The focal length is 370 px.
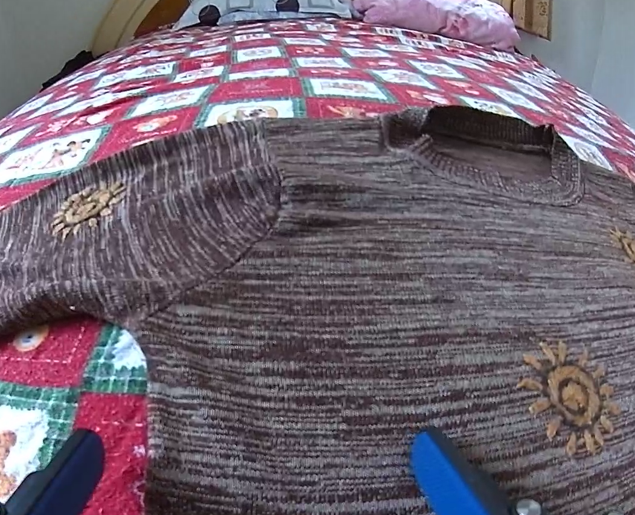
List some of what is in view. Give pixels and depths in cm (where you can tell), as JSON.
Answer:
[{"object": "grey patterned pillow", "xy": [267, 1]}, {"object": "brown sweater", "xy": [358, 307], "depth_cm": 14.7}, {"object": "pink pillow", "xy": [436, 11]}]

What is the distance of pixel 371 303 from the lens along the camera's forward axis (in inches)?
5.89

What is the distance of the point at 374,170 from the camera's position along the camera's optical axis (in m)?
0.218

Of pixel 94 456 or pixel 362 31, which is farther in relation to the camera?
pixel 362 31

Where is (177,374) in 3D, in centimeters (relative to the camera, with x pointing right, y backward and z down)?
(-4.9, -11.8, 4.0)

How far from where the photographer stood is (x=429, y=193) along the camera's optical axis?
8.33 inches

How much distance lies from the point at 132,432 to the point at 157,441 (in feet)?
0.048

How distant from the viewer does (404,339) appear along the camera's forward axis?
13.7 cm

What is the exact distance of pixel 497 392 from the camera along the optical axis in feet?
0.398

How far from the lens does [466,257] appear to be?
0.573 feet

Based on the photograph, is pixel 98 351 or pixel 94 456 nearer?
pixel 94 456

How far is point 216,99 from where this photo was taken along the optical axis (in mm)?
341

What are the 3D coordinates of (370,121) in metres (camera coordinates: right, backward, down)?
(0.042, -0.265, -0.103)

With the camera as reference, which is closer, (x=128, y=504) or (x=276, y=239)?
(x=128, y=504)

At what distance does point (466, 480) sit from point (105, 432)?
118 mm

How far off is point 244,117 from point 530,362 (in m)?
0.271

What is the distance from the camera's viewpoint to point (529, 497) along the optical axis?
0.296 feet

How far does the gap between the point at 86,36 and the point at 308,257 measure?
1.812 m
